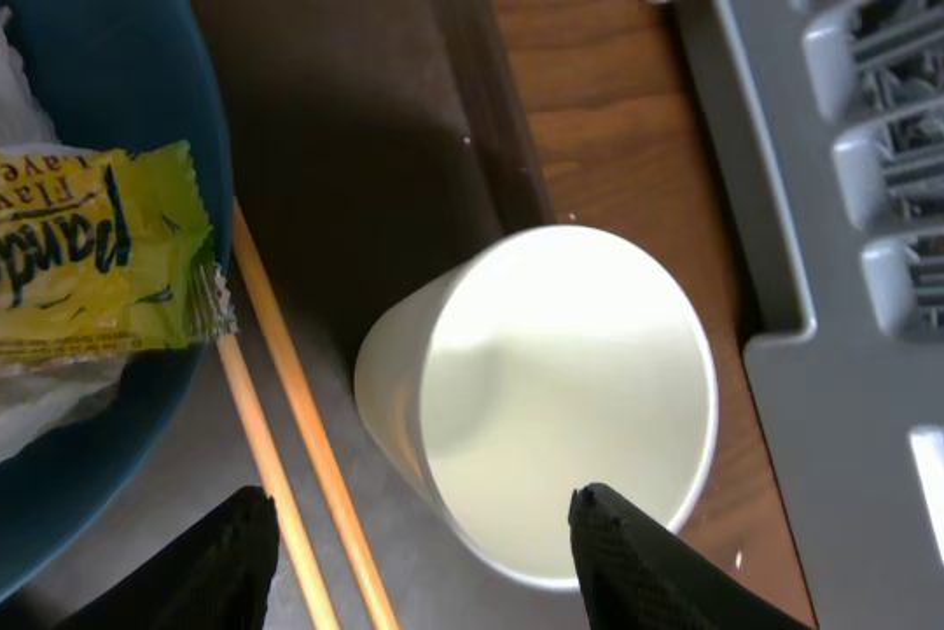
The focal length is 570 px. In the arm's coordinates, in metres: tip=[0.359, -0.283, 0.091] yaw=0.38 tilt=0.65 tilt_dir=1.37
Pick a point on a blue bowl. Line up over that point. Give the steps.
Blue bowl: pixel (121, 76)
Where the gripper would land: (303, 441)
Error right in the picture ≈ -0.053 m
Error up in the picture ≈ 0.093 m
Picture right, in the arm's axes = (cos(yaw), sin(yaw)) = (cos(0.38), sin(0.38)) = (0.929, 0.371)
Picture up, in the arm's axes = (-sin(yaw), cos(yaw)) = (-0.371, 0.929)
Move = error right × picture right + error up × picture up = -0.053 × (0.929, 0.371) + 0.093 × (-0.371, 0.929) = (-0.084, 0.067) m
Goal = tip + move = (0.359, -0.283) + (-0.084, 0.067) = (0.275, -0.216) m
Length of the move = √((-0.084)² + 0.067²) = 0.107 m
Lined up to begin with (within 0.02 m)? 0.107 ≥ 0.02, so no
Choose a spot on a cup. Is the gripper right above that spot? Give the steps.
Cup: pixel (537, 385)
Where the gripper would land: (303, 441)
Error right in the picture ≈ 0.063 m
Error up in the picture ≈ 0.019 m
Picture right, in the arm's axes = (cos(yaw), sin(yaw)) = (cos(0.38), sin(0.38)) = (0.929, 0.371)
Picture up, in the arm's axes = (-sin(yaw), cos(yaw)) = (-0.371, 0.929)
Move = error right × picture right + error up × picture up = 0.063 × (0.929, 0.371) + 0.019 × (-0.371, 0.929) = (0.051, 0.041) m
Goal = tip + move = (0.359, -0.283) + (0.051, 0.041) = (0.410, -0.242) m
Length of the move = √(0.051² + 0.041²) = 0.065 m
Lined up (within 0.02 m)? 0.065 ≥ 0.02, so no
